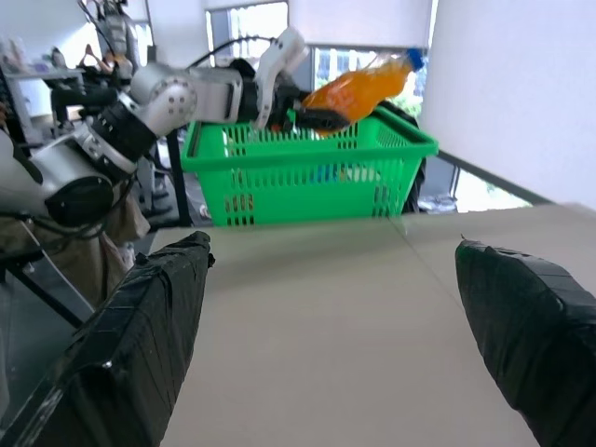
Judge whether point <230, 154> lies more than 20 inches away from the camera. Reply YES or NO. YES
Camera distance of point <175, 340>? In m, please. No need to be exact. 0.08
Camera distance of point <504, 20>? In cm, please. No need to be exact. 87
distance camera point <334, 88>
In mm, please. 407
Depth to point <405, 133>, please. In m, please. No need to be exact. 0.65
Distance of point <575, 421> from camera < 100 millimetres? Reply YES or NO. YES
